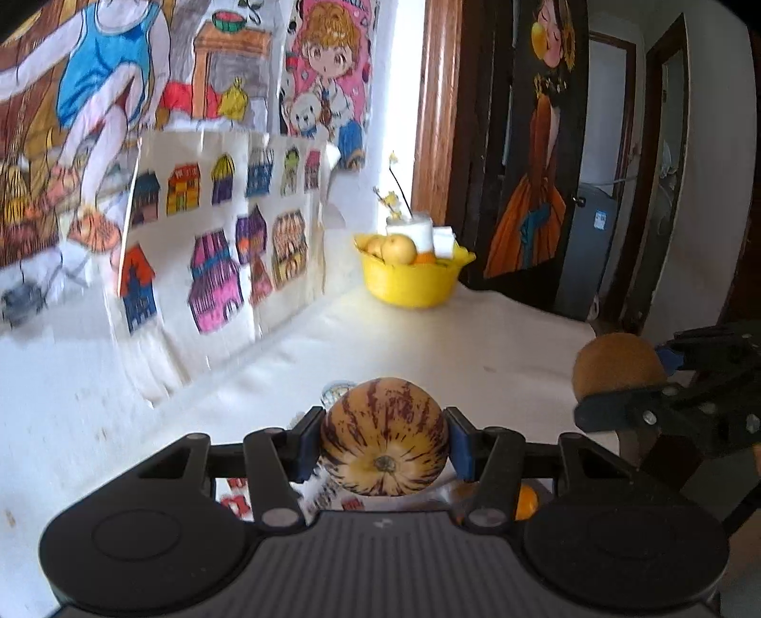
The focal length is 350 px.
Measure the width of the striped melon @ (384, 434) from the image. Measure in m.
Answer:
0.047 meters, roughly.
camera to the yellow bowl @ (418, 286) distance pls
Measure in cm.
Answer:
Around 57.8 centimeters.
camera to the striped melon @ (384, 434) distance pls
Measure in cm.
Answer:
11.9 centimeters.
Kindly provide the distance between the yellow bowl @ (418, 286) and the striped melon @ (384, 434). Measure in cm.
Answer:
~47.5 centimeters
